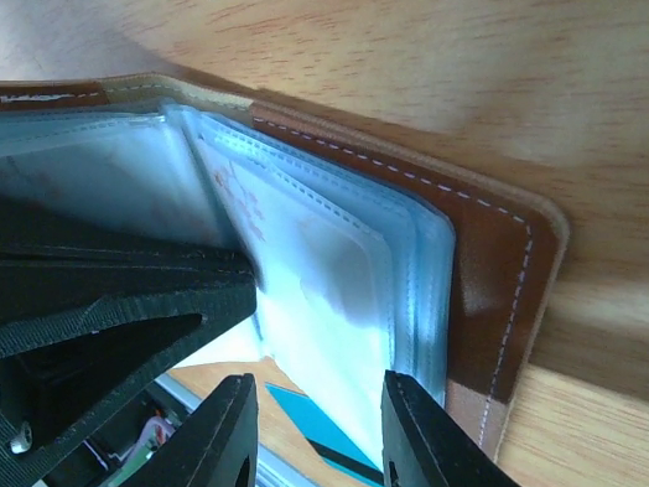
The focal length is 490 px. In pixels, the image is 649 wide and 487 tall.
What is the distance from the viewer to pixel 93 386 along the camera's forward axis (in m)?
0.12

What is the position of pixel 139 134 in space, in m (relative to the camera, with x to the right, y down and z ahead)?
(-0.041, -0.024, 0.107)

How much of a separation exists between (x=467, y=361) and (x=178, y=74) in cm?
8.3

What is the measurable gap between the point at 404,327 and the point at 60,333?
0.07 metres

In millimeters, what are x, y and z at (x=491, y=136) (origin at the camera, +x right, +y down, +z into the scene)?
(22, -14, 64)

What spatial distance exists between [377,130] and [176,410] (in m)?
0.46

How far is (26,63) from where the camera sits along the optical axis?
0.17 metres

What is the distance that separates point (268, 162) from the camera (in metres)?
0.09

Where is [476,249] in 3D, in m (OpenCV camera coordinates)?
(0.023, 0.001, 0.073)

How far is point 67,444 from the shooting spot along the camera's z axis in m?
0.12

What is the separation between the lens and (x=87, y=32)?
120mm

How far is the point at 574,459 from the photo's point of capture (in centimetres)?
9.8

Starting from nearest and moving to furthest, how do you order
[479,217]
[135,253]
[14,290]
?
1. [479,217]
2. [14,290]
3. [135,253]

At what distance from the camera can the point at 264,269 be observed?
0.12 meters

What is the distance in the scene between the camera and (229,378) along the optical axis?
9.0cm

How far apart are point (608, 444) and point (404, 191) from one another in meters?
0.06

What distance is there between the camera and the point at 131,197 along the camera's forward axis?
0.12 m

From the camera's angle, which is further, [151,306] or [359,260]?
[151,306]

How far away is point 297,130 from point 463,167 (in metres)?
0.03

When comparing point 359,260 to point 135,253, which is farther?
point 135,253

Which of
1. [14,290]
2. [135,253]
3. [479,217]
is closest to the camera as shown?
[479,217]

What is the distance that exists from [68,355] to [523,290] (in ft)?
0.38

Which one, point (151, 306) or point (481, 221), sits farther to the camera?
point (151, 306)
